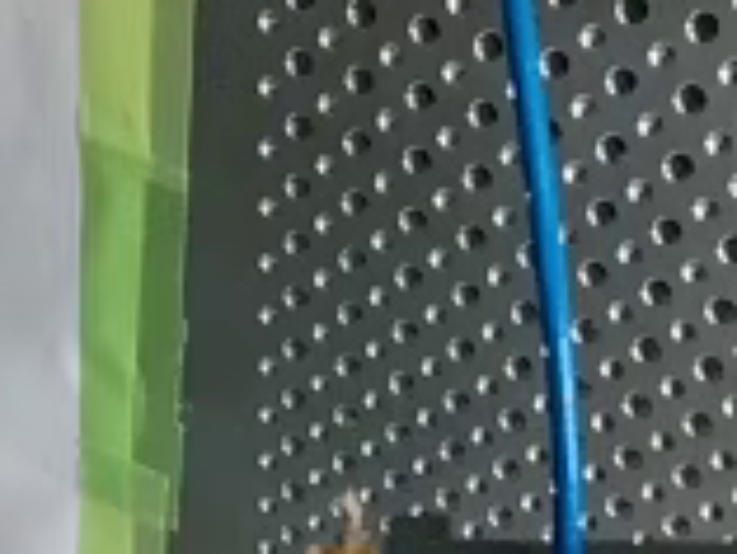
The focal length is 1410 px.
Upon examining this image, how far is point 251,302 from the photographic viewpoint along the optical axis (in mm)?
487

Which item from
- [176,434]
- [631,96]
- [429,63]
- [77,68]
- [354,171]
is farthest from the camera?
[176,434]

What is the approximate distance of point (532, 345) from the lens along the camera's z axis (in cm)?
43.9

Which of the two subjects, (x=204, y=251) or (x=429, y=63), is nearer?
(x=429, y=63)

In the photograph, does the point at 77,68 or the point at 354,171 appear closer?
the point at 354,171

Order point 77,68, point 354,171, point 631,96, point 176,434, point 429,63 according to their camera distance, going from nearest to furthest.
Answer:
1. point 631,96
2. point 429,63
3. point 354,171
4. point 77,68
5. point 176,434

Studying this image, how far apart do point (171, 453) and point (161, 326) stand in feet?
0.178

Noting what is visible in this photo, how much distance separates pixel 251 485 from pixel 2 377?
11.0 centimetres

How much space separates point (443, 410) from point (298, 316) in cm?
5.8

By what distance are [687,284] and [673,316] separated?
1.2cm

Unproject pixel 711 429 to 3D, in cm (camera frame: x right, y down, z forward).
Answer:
(10.4, 4.6, 42.1)

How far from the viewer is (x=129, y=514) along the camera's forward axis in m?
0.563

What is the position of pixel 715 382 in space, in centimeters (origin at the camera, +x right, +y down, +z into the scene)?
(10.3, 3.1, 41.3)

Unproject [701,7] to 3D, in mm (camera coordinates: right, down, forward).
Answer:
(87, -71, 370)

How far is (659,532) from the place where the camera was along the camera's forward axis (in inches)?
17.63

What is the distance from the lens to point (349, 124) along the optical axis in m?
0.438

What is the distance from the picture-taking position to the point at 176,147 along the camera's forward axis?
0.475 meters

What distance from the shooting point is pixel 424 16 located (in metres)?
0.411

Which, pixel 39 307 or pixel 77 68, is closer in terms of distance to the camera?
pixel 77 68

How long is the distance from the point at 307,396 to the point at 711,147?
0.176 metres

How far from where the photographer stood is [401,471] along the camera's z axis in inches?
19.20

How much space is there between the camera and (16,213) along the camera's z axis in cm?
52.5

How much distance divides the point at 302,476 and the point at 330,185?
0.117 metres
